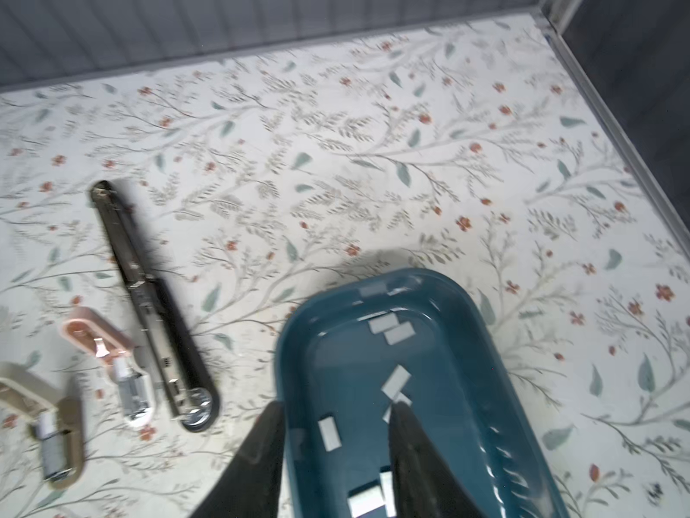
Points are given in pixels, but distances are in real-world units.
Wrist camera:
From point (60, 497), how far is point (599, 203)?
About 60cm

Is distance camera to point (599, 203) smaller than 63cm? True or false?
True

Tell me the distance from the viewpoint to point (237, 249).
About 33cm

